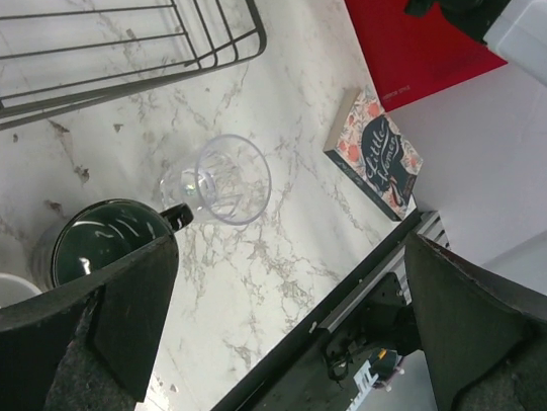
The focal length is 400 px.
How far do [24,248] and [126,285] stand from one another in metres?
0.276

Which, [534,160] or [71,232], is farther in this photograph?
[534,160]

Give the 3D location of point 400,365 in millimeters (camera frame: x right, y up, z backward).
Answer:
(205, -257, -630)

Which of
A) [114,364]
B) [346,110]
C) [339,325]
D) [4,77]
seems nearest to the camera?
[114,364]

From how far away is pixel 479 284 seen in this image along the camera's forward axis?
9.1 cm

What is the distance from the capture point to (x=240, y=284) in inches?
18.15

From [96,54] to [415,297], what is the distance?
0.374 m

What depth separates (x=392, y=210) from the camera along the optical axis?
0.643 m

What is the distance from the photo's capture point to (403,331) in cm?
50.9

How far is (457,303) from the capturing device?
100 mm

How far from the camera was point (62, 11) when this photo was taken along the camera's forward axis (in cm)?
36.7

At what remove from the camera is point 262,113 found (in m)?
0.511

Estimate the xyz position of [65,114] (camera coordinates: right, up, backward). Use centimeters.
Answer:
(-18.6, 8.1, -36.0)

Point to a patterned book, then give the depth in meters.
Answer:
(374, 153), 0.620 meters

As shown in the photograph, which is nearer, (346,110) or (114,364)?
(114,364)

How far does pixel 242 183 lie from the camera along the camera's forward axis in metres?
0.453

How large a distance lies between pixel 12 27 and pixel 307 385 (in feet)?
1.609

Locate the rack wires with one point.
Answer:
(208, 6)

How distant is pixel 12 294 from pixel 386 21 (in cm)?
63.8
